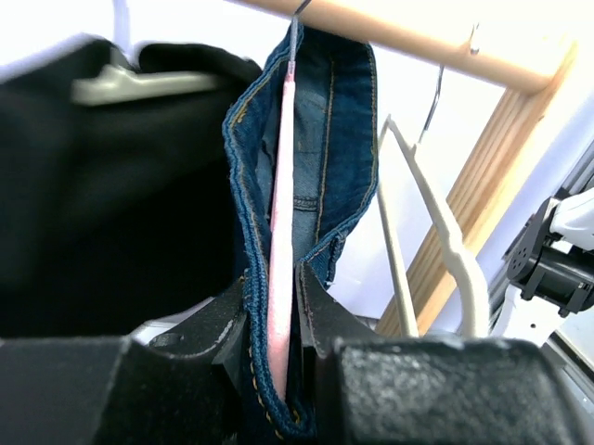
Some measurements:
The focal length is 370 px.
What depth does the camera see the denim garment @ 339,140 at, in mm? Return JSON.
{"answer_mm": 229}
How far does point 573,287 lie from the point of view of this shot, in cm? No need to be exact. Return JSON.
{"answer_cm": 45}
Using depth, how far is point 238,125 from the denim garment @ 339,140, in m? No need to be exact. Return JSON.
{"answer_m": 0.09}
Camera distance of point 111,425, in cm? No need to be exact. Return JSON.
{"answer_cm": 3}
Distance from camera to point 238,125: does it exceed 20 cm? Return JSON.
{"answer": false}
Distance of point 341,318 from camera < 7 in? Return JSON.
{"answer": true}
